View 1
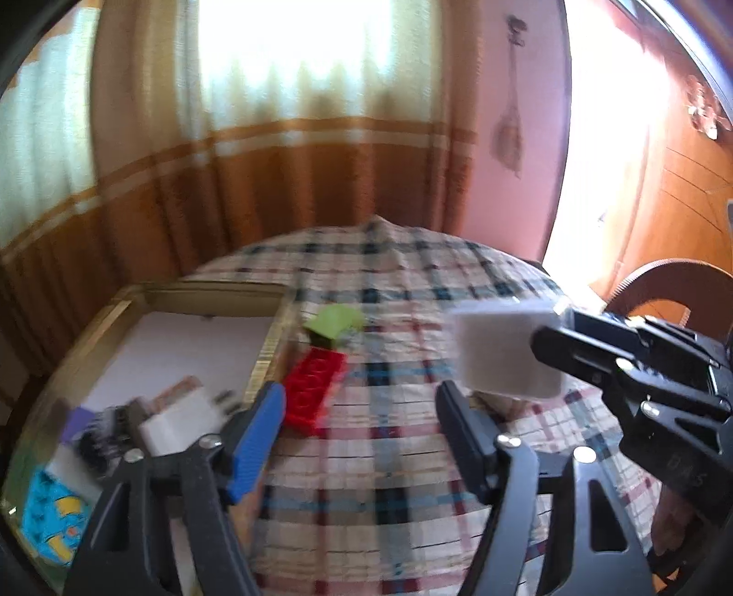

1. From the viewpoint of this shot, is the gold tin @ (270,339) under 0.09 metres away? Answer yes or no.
no
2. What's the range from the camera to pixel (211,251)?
0.650 metres
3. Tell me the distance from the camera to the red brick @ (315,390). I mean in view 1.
0.186 metres
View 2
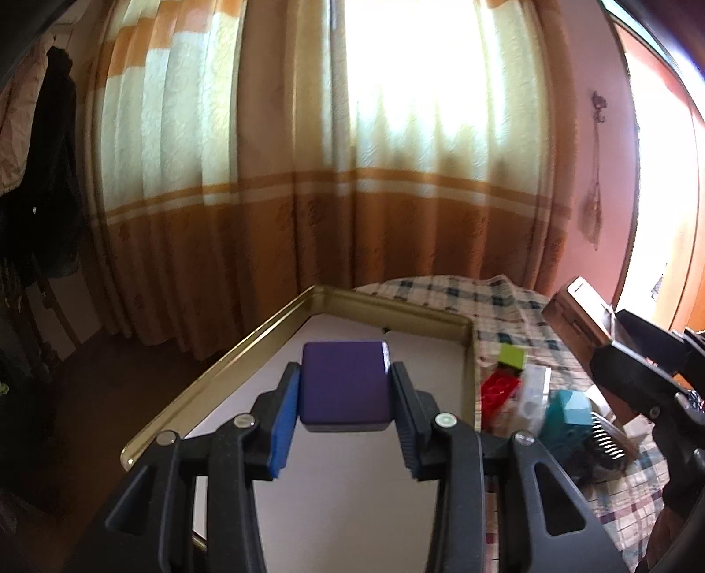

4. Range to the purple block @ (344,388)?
0.106 metres
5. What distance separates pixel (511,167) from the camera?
0.585 metres
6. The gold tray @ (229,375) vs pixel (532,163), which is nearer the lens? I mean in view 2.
the gold tray @ (229,375)
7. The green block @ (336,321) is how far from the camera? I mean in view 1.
0.226 metres
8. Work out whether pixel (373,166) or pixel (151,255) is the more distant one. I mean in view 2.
pixel (151,255)
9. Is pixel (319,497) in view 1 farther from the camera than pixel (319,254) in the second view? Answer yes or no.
no
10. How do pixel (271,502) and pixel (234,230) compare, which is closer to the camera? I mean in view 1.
pixel (271,502)
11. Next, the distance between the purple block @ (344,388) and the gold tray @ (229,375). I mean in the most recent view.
0.146 metres
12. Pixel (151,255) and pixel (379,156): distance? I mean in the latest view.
0.967 metres
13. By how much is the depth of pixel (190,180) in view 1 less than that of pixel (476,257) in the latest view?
0.137 metres
